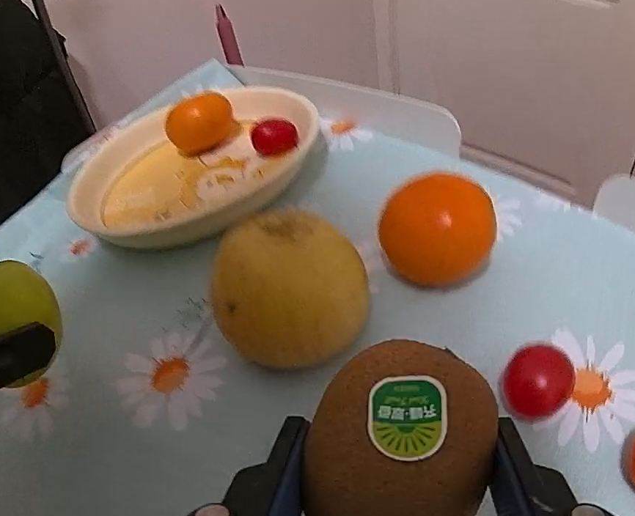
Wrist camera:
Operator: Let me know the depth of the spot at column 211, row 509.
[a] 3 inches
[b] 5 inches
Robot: a
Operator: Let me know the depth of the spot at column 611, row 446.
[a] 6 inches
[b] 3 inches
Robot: a
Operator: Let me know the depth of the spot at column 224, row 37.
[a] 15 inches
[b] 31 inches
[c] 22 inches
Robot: c
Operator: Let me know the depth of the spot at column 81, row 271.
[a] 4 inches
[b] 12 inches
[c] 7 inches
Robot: b
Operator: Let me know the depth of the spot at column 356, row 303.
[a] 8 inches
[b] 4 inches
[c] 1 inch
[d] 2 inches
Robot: a
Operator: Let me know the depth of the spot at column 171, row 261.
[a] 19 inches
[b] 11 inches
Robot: b
